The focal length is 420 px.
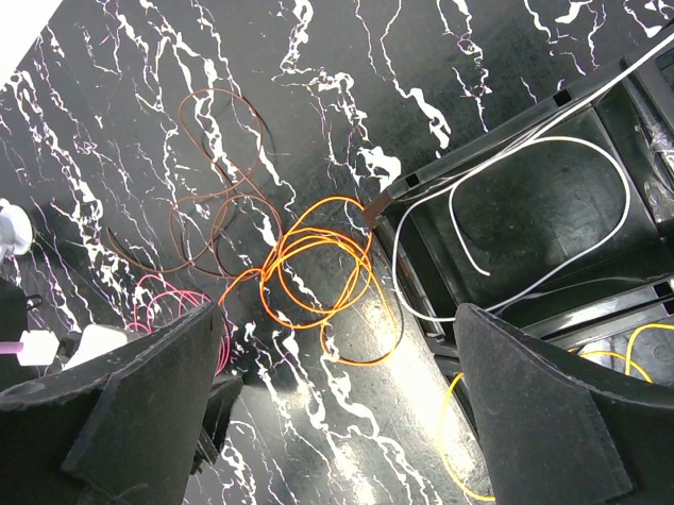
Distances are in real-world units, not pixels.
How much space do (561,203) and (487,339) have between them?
0.22 meters

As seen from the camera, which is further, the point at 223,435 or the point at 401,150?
the point at 223,435

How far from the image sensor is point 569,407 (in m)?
0.07

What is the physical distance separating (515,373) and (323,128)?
0.971ft

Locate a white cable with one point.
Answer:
(626,194)

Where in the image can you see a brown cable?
[223,192]

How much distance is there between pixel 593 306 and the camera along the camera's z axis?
0.736ft

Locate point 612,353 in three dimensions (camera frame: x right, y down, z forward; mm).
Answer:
(190, 70, 281)

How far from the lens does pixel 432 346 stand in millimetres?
303

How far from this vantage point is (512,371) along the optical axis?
0.318ft

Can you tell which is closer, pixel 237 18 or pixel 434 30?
pixel 434 30

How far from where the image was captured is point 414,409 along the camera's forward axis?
35.8 centimetres

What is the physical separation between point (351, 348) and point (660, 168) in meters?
0.26

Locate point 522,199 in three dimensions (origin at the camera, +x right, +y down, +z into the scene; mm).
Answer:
(134, -38, 297)

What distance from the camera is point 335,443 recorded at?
395 millimetres

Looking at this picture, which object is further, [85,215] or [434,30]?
[85,215]

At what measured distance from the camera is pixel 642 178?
0.26m

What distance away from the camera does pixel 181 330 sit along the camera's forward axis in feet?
0.37

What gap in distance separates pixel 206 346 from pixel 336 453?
1.035ft
